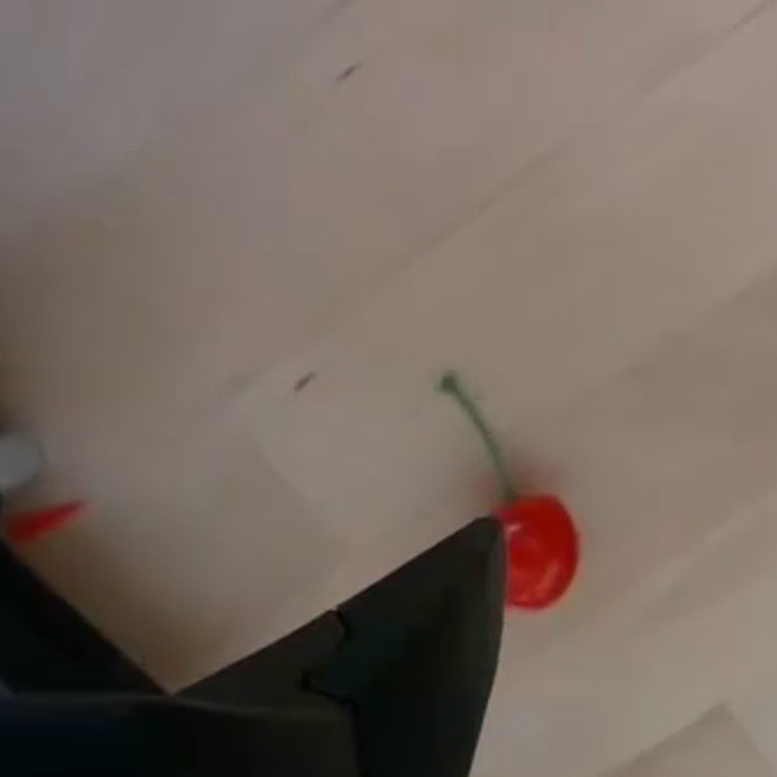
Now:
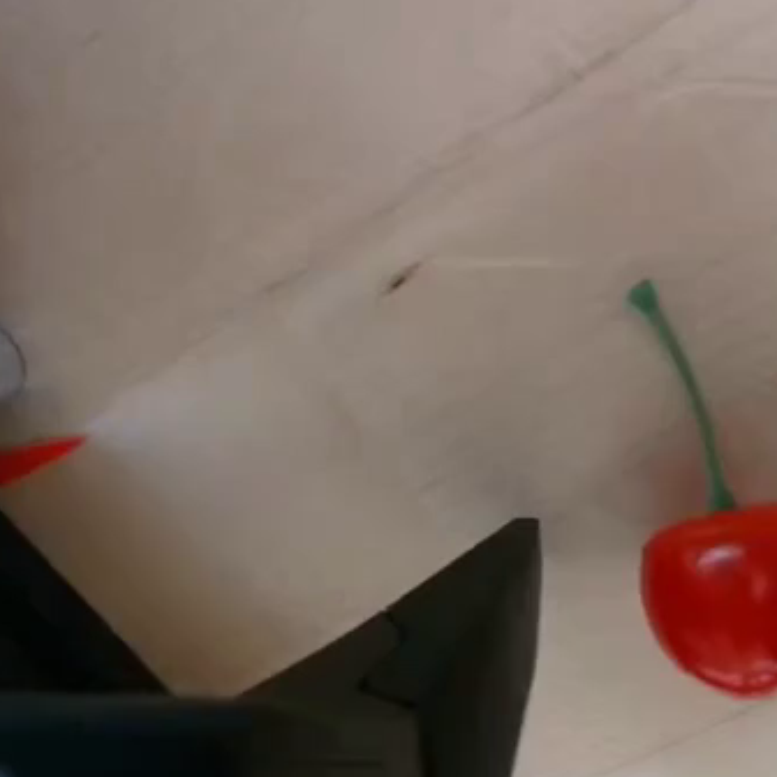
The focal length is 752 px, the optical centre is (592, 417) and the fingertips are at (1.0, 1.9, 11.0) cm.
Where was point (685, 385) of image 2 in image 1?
[480, 431]
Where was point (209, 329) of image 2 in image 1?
[177, 423]
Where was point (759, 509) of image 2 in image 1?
[531, 499]
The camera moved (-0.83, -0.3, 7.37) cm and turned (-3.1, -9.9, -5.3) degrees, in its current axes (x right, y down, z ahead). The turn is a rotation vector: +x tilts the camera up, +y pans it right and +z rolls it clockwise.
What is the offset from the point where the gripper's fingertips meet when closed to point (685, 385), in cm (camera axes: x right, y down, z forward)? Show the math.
Same point in image 1: (480, 431)
Lens distortion: small
With the camera's turn undone = (480, 431) rotated by (3.1, 9.9, 5.3) degrees = (612, 386)
Shift in x = 612 - 685 = -73 px
Pixels from centre = 612 - 592 = 20 px
Depth = (focal length * move right - pixels from centre * move ahead) / shift = (752 * (-0.83) - 20 * 7.37) / (-73) = (-624.16 - 147.4) / (-73) = -771.56 / (-73) = 10.6 cm
Right of the camera = (x - centre x) * depth / focal length = (685 - 592) * 10.6 / 752 = 1.3 cm
Down from the camera = (y - centre y) * depth / focal length = (385 - 417) * 10.6 / 752 = -0.5 cm
Offset = (right, down, depth) - fingertips = (1.3, -0.5, 10.6) - (1.0, 1.9, 11.0) = (0.3, -2.4, -0.4) cm
Between the fingers? no
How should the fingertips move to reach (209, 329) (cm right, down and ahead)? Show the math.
Same point in image 1: (177, 423)
Lens distortion: small
With the camera's turn undone = (177, 423) rotated by (3.1, 9.9, 5.3) degrees = (335, 353)
Shift in x = 335 - 209 = 126 px
Pixels from centre = 335 - 592 = -257 px
Depth = (focal length * move right - pixels from centre * move ahead) / shift = (752 * (-0.83) - (-257) * 7.37) / 126 = (-624.16 - (-1894.09)) / 126 = 1269.93 / 126 = 10.1 cm
Right of the camera = (x - centre x) * depth / focal length = (209 - 592) * 10.1 / 752 = -5.1 cm
Down from the camera = (y - centre y) * depth / focal length = (329 - 417) * 10.1 / 752 = -1.2 cm
Offset = (right, down, depth) - fingertips = (-5.1, -1.2, 10.1) - (1.0, 1.9, 11.0) = (-6.1, -3.1, -0.9) cm
Between the fingers? no
